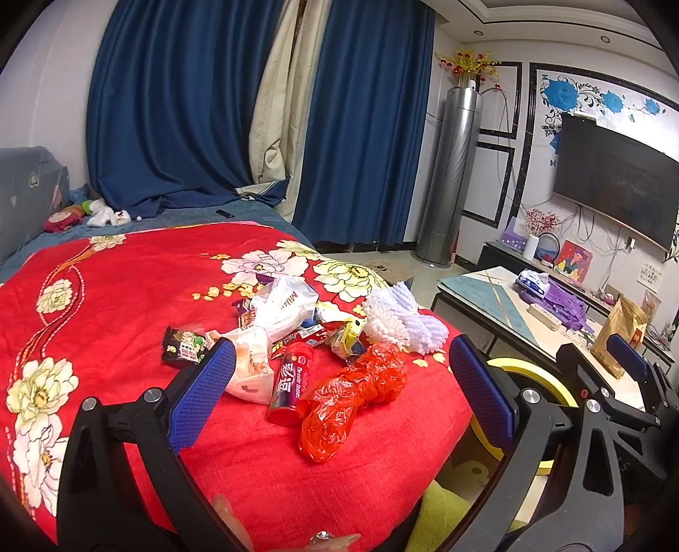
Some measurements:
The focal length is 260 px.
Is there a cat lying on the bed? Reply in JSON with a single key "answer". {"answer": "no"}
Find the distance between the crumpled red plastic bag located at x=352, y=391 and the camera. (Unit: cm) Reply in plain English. Around 20.2 cm.
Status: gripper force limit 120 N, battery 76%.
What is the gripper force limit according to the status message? The gripper force limit is 120 N.
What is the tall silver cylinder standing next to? The blue curtain
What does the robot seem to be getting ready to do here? Tidying up items on a bed
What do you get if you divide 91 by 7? 13
